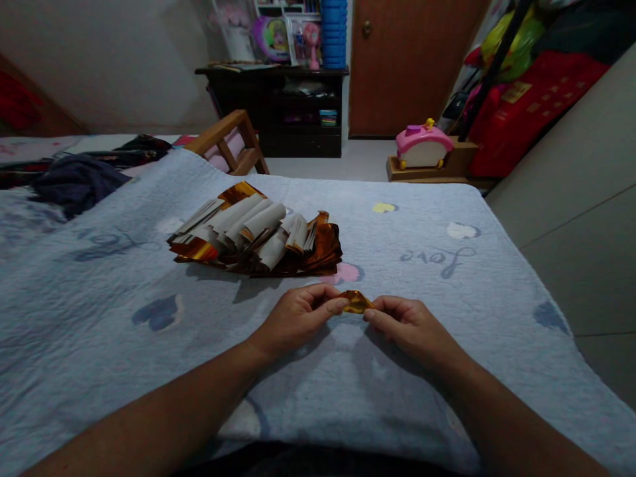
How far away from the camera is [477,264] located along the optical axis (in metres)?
0.35

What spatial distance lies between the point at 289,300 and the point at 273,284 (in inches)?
4.40

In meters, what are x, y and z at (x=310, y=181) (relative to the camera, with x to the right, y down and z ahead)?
(-0.017, -0.210, 0.567)

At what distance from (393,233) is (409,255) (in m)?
0.07

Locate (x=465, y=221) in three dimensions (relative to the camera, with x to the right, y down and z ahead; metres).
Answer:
(0.329, -0.049, 0.424)

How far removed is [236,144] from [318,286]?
936 millimetres

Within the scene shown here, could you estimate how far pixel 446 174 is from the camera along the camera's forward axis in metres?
0.96

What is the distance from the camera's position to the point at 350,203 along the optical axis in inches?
19.39

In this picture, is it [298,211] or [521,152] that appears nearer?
[298,211]

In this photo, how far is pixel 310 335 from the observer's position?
0.24 m

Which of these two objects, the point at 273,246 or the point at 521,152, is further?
the point at 521,152

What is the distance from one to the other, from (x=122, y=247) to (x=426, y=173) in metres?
1.14

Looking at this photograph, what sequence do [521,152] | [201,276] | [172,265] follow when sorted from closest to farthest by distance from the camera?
[201,276] → [172,265] → [521,152]

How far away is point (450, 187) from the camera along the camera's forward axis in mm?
524

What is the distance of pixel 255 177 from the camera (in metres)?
0.61

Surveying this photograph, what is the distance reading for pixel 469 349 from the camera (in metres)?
0.26

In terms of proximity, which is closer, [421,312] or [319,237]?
[421,312]

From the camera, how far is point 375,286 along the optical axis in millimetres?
336

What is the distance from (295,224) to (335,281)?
144 mm

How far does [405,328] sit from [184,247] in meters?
0.31

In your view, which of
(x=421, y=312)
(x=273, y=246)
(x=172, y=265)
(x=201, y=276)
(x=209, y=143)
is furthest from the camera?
(x=209, y=143)

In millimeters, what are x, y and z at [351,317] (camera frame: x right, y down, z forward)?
(51, 155, 306)

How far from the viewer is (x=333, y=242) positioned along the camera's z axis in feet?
1.12
